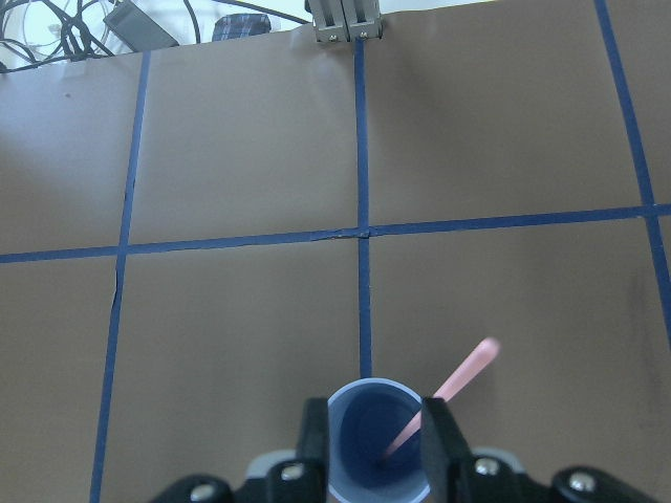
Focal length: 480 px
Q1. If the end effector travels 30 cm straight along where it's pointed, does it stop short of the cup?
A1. no

